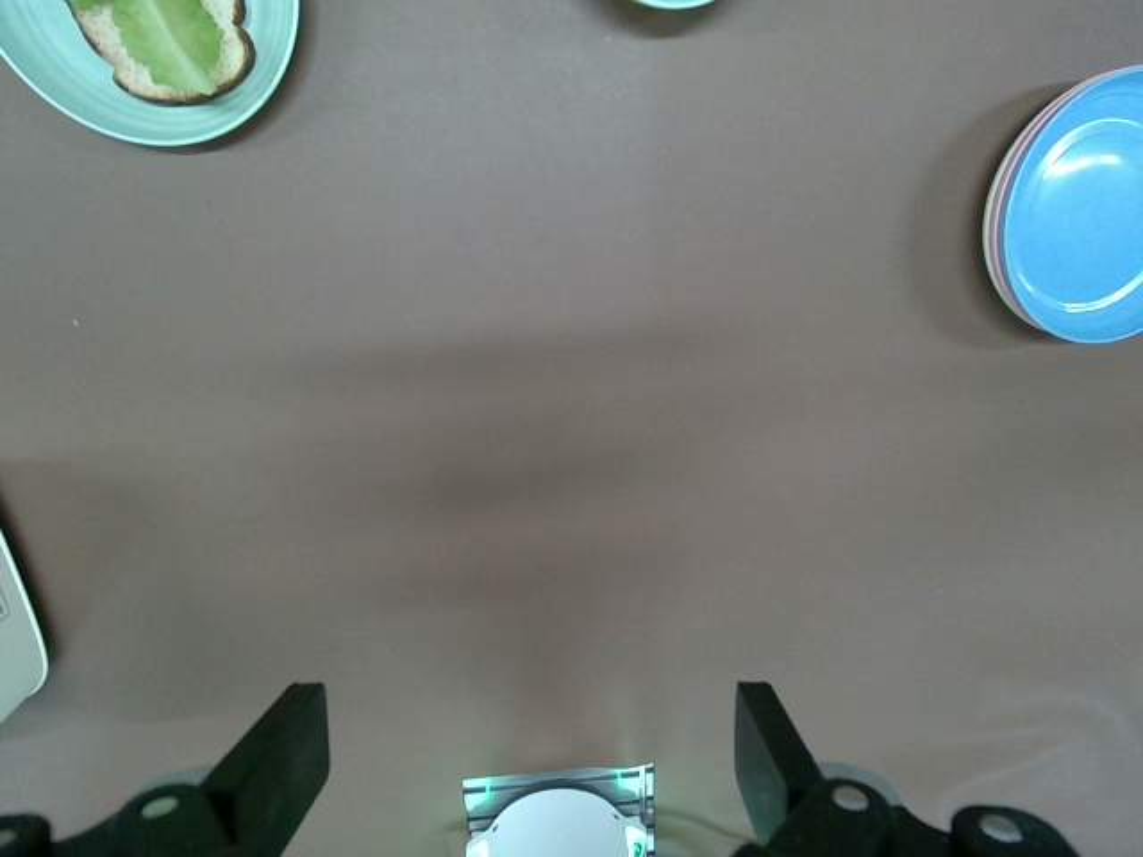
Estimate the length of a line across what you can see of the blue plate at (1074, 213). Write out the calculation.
Real size ≈ 18.4 cm
Edge pixels: (1071, 100), (1071, 340)
Size in the image = 340 - 100 = 240 px
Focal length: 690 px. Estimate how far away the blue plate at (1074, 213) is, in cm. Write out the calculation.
Distance from the camera = focal length · real size / size in the image = 690 · 18.4 / 240 = 52.9 cm
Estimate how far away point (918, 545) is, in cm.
64.5
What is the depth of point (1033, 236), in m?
0.546
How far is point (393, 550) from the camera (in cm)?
60.1
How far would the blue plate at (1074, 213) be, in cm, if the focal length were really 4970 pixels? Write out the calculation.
Distance from the camera = focal length · real size / size in the image = 4970 · 18.4 / 240 = 381.0 cm
